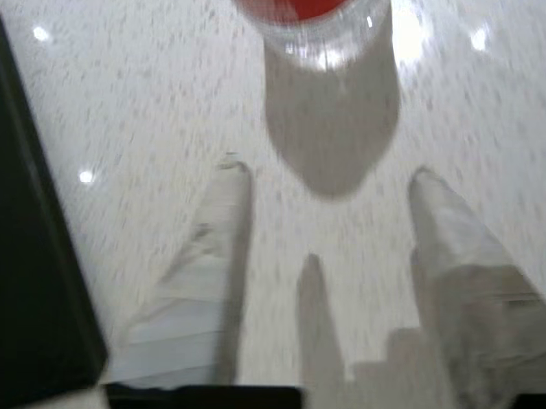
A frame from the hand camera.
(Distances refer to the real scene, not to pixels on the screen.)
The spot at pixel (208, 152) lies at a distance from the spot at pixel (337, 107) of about 0.072 meters.
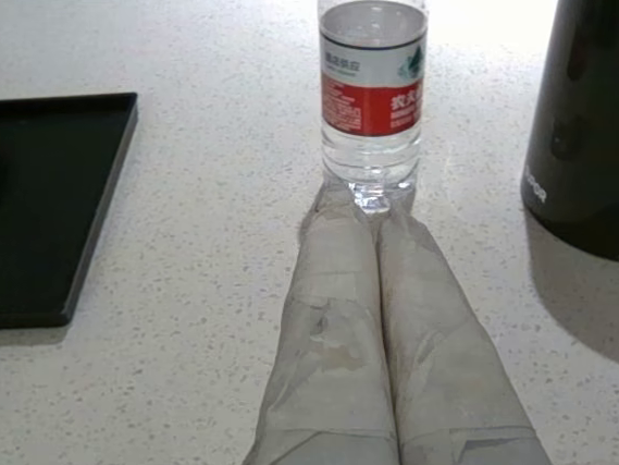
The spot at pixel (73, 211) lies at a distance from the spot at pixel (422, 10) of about 0.256 meters.
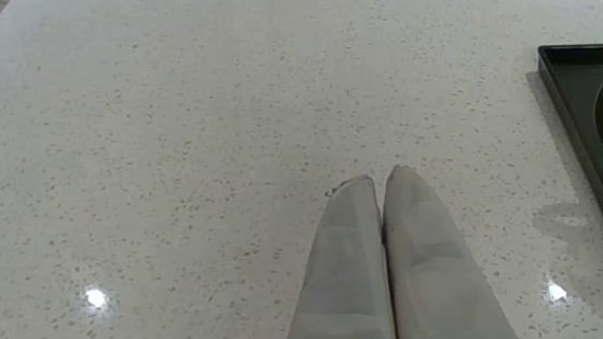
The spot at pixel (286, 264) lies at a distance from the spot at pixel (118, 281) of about 0.096 meters.
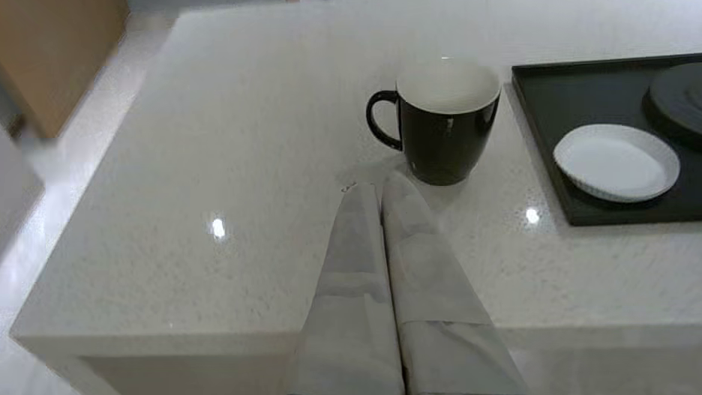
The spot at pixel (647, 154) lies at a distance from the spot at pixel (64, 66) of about 2.449 meters.
